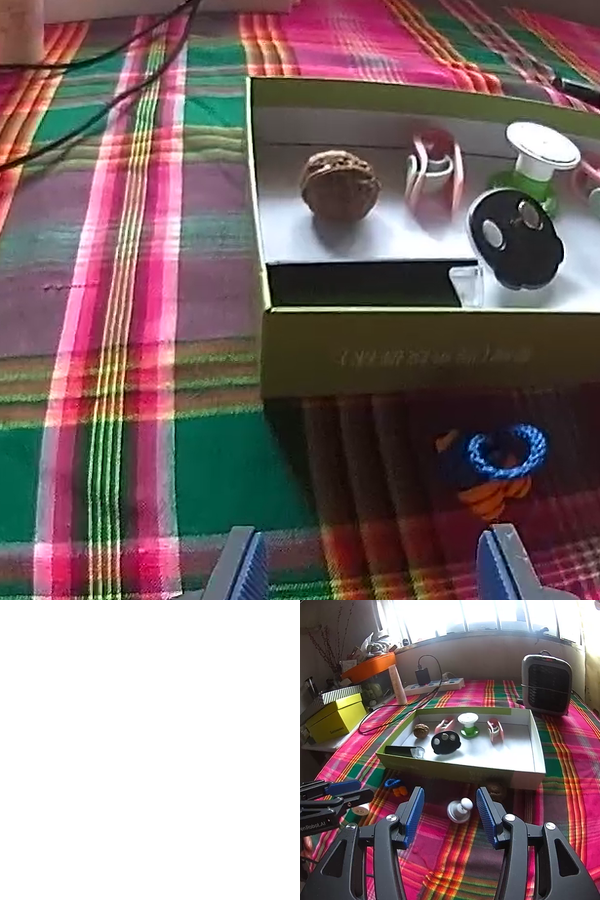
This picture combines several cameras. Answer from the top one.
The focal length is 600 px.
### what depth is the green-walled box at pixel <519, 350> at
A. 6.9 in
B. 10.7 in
A

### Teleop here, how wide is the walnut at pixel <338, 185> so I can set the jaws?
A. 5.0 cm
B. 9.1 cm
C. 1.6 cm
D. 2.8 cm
D

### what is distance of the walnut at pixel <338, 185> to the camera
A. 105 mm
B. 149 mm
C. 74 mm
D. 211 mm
D

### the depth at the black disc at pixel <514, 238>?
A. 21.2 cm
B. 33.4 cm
A

